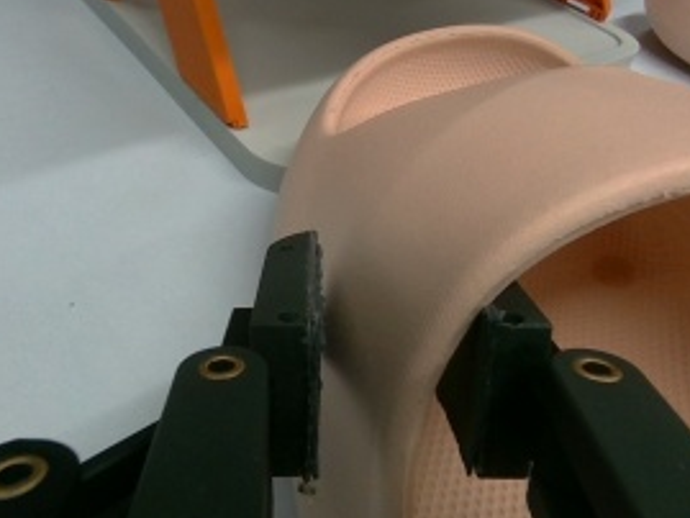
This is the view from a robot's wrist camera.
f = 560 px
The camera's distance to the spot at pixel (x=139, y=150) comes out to 194 millimetres.
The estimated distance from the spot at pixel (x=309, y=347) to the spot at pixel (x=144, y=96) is 176 millimetres.
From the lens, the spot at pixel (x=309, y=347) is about 75 millimetres away.
